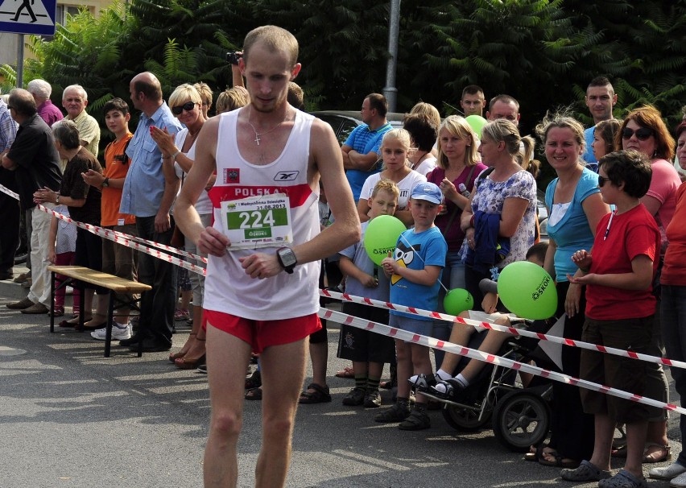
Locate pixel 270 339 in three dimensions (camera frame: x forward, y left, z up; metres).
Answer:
(4.48, 0.30, -0.40)

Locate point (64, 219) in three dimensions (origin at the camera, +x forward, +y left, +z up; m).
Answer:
(10.82, 2.81, 0.25)

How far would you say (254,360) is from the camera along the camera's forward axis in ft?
30.1

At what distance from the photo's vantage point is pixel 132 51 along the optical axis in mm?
18141

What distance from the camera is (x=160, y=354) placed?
9453 millimetres

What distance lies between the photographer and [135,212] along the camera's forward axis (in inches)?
378

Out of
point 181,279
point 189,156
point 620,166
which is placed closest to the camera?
point 620,166

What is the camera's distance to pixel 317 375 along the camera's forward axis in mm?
8062

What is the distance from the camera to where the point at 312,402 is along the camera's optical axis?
7.91 metres

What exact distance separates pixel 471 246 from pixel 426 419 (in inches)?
48.1

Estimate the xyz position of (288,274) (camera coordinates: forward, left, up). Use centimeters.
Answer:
(446, 23, -13)

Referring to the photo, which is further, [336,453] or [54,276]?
[54,276]

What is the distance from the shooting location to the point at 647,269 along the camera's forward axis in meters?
5.91

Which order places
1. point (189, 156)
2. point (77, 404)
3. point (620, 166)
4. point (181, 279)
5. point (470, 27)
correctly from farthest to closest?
1. point (470, 27)
2. point (181, 279)
3. point (189, 156)
4. point (77, 404)
5. point (620, 166)

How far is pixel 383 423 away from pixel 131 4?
12887mm

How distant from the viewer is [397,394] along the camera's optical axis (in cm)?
766

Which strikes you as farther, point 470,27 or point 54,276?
point 470,27

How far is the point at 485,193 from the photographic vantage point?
740 cm

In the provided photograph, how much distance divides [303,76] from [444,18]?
94.5 inches

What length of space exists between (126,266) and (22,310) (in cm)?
198

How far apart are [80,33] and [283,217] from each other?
1495 cm

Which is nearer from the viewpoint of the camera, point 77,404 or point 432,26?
point 77,404

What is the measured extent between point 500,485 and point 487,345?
1.10m
